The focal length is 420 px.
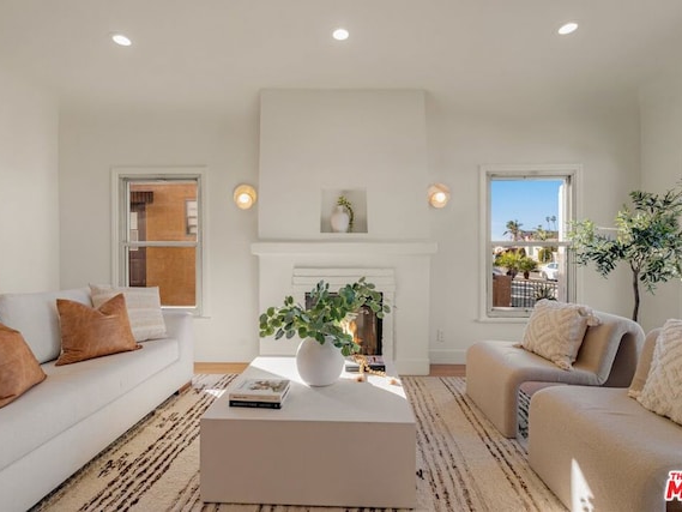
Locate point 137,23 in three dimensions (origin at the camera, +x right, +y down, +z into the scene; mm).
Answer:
(-1388, -1583, 2824)

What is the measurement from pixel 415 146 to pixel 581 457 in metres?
2.89

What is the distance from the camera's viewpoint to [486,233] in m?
4.22

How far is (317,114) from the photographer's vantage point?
389cm

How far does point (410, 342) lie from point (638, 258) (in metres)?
1.99

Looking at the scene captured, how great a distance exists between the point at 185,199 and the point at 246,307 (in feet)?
4.29

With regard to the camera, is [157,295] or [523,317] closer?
[157,295]

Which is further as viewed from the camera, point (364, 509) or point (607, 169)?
point (607, 169)

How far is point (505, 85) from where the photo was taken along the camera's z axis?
3720 mm

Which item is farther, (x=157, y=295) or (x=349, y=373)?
(x=157, y=295)

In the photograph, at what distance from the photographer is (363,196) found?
13.7 feet

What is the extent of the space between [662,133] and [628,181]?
0.51 m

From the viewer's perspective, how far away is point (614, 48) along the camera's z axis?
317 cm

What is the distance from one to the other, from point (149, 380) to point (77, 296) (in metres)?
0.80

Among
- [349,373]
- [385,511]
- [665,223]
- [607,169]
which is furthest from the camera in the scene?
[607,169]

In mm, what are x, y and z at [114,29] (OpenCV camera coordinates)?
(-1589, -1588, 2907)

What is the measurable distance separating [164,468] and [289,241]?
218cm

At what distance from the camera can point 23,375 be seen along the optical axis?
1845 mm

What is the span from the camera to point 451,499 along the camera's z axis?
6.08 feet

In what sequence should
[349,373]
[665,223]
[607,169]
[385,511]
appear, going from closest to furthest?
[385,511]
[349,373]
[665,223]
[607,169]

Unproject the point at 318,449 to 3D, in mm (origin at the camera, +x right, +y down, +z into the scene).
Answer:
(-96, 816, 1756)

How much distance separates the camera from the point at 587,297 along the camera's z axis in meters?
4.15

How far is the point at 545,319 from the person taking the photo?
2.70 meters
